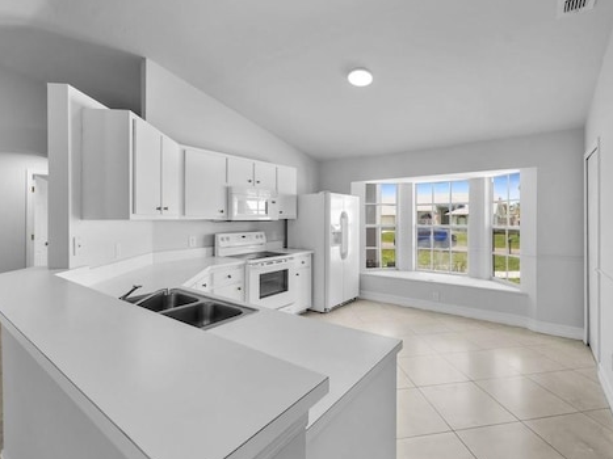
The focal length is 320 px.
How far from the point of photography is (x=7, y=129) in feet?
13.5

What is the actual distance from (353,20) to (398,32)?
382mm

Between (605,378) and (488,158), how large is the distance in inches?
105

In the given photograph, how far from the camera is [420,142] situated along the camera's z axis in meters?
4.38

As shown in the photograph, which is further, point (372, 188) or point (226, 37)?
point (372, 188)

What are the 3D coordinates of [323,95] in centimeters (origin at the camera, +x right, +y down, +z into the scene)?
(22, -157, 367)

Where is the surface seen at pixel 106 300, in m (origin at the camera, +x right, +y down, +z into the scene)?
(-0.77, 0.28, 1.32)

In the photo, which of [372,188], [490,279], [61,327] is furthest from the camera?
[372,188]

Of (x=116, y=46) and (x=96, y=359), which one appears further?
(x=116, y=46)

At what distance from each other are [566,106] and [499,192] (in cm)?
147

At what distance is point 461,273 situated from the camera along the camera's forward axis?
4.82m

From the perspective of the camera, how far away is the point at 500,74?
278cm

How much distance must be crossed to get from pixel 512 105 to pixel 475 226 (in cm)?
190

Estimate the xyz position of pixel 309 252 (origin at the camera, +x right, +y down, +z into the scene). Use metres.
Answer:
(0.07, 0.33, 4.76)

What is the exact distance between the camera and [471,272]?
4639 millimetres

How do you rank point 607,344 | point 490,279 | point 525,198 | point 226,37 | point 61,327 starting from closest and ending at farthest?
point 61,327, point 607,344, point 226,37, point 525,198, point 490,279

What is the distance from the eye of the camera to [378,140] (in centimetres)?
458

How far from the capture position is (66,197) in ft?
7.13

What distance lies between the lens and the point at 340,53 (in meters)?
2.93

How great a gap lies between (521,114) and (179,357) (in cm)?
402

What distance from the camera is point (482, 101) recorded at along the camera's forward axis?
3.22m

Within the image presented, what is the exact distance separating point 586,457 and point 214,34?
409 cm

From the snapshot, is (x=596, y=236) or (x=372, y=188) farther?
(x=372, y=188)
